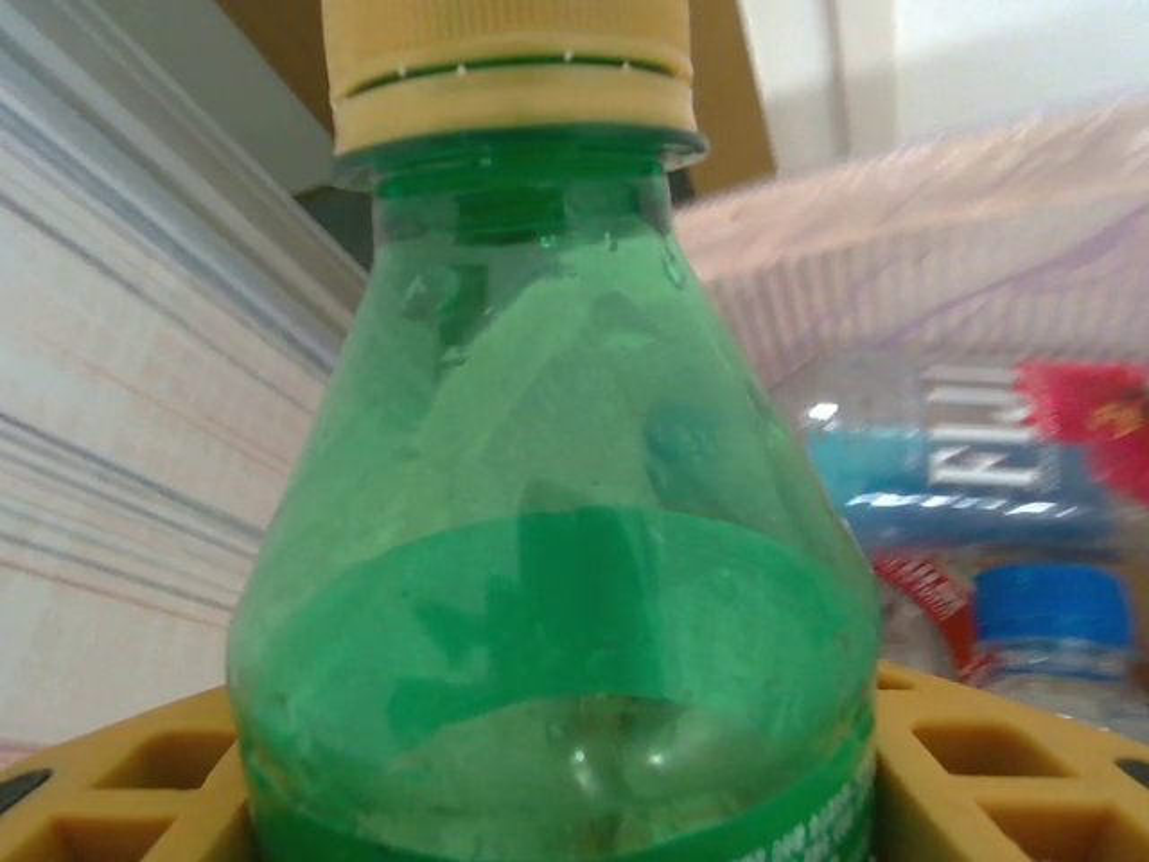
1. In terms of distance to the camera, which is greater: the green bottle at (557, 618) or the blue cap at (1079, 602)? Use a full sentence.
Ranking the green bottle at (557, 618) and the blue cap at (1079, 602) by depth, the farther comes out as the blue cap.
